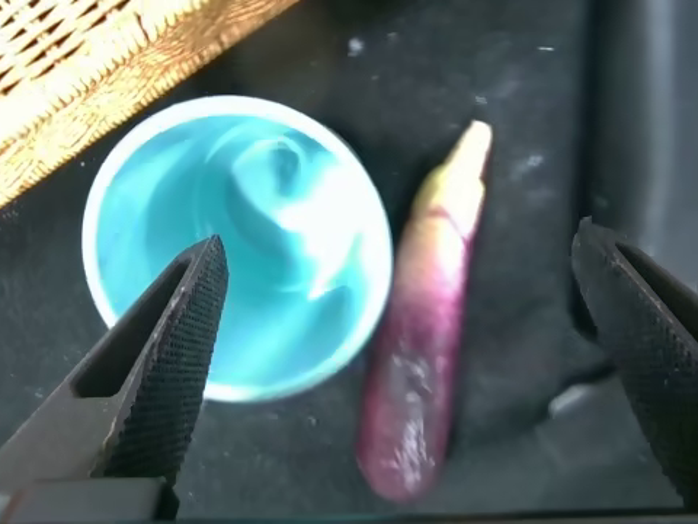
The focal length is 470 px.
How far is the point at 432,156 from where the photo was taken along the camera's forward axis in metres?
0.20

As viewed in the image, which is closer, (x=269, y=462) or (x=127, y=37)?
(x=127, y=37)

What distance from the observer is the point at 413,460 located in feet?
0.68

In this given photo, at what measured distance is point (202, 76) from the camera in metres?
0.20

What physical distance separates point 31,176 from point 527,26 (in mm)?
216

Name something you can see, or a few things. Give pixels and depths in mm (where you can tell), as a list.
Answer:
- purple eggplant (422,348): 192 mm
- teal cup (236,240)

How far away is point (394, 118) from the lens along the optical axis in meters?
0.20

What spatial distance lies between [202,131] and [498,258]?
5.76 inches

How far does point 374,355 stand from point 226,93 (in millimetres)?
128

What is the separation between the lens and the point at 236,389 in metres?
0.13

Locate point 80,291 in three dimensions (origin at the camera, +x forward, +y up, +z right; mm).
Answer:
(225, -14, -127)

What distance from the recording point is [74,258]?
8.66 inches

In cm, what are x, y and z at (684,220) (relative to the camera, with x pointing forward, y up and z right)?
(17.8, 1.6, 13.0)

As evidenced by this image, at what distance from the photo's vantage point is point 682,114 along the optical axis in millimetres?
166

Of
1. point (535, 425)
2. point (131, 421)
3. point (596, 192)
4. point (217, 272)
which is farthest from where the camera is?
point (535, 425)

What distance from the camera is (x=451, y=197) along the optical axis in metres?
0.19

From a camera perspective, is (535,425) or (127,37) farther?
(535,425)

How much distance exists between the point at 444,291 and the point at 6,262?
0.20m
